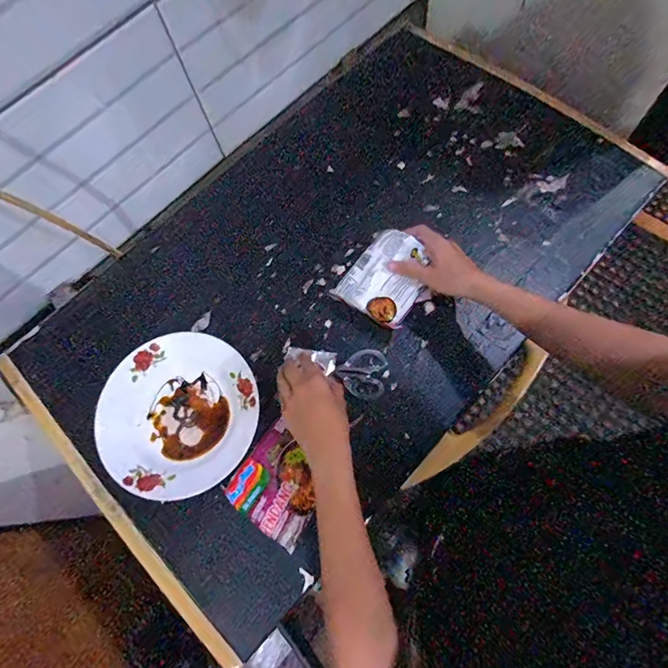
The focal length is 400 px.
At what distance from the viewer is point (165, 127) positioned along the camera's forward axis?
24.49 inches

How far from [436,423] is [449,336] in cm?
12.0

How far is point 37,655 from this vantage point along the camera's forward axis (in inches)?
31.18

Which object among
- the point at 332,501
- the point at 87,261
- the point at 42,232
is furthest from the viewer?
the point at 87,261

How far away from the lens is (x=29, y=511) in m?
0.79

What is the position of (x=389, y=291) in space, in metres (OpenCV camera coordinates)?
(0.073, -0.055, 0.529)

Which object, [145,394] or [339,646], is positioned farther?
[145,394]

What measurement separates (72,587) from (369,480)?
2.798 feet

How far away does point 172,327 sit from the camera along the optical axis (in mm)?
590

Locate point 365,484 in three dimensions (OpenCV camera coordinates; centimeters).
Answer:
(3.9, 18.8, 49.8)

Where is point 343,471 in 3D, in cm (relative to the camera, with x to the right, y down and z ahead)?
(0.9, 14.3, 41.7)

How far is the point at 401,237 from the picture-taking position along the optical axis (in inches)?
21.73

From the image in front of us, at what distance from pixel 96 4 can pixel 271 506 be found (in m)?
0.62

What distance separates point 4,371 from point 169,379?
263 millimetres

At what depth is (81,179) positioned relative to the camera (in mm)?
565

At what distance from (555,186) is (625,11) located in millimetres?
329

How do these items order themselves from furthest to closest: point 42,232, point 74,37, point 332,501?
point 42,232 → point 74,37 → point 332,501

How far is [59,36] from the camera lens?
1.527 feet

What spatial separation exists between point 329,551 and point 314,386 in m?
0.17

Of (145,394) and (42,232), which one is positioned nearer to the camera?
(145,394)

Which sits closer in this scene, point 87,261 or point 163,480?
point 163,480

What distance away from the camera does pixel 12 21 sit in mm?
428

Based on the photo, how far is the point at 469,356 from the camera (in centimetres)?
55.2
